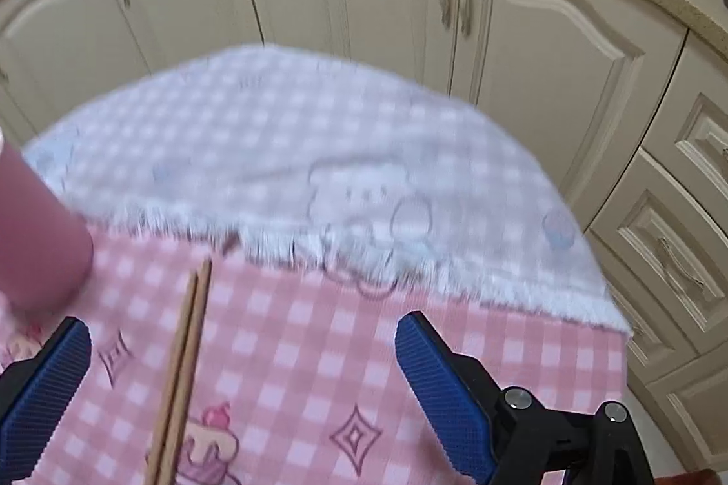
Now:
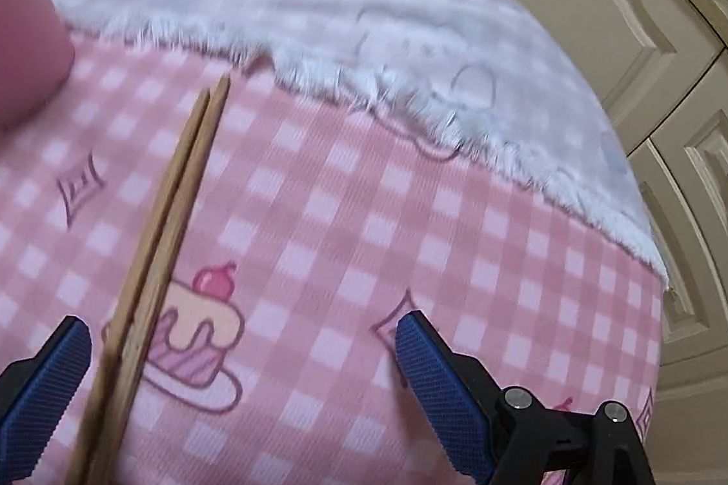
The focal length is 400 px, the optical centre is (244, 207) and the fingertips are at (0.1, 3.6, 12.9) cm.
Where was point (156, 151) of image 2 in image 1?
[165, 326]
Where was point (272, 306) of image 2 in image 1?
[257, 429]
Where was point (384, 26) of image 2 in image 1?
[332, 177]
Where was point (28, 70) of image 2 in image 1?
[59, 269]
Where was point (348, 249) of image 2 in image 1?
[308, 382]
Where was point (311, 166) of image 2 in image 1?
[277, 323]
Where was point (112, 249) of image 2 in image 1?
[145, 400]
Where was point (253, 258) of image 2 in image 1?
[241, 397]
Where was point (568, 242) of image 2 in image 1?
[506, 335]
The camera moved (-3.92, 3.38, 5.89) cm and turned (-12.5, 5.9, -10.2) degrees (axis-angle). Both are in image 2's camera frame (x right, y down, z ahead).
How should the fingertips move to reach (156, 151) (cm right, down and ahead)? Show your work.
Same point in image 1: (165, 326)
Lens distortion: too large to triangulate
Depth ~ 16.9 cm
Right of the camera = (x - centre x) * depth / focal length = (156 - 244) * 16.9 / 400 = -3.7 cm
Down from the camera = (y - centre y) * depth / focal length = (151 - 207) * 16.9 / 400 = -2.4 cm
Offset = (right, down, depth) - fingertips = (-3.7, -2.4, 16.9) - (0.1, 3.6, 12.9) = (-3.8, -6.0, 4.0) cm
If I closed now, would that point be between the fingertips? no
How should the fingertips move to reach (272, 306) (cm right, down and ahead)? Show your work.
Same point in image 1: (257, 429)
Lens distortion: noticeable, but triangulation still works here
With the camera's turn undone = (257, 429) rotated by (12.5, -5.9, 10.2) degrees = (187, 322)
Parallax in x = 187 - 272 = -85 px
Pixels from centre = 187 - 244 = -57 px
Depth = (focal length * move right - pixels from centre * move ahead) / parallax = (400 * (-3.92) - (-57) * 5.89) / (-85) = (-1568 - (-335.73)) / (-85) = -1232.27 / (-85) = 14.5 cm
Right of the camera = (x - centre x) * depth / focal length = (272 - 244) * 14.5 / 400 = 1.0 cm
Down from the camera = (y - centre y) * depth / focal length = (306 - 207) * 14.5 / 400 = 3.6 cm
Offset = (right, down, depth) - fingertips = (1.0, 3.6, 14.5) - (0.1, 3.6, 12.9) = (0.9, 0.0, 1.6) cm
If I closed now, would that point be between the fingertips? no
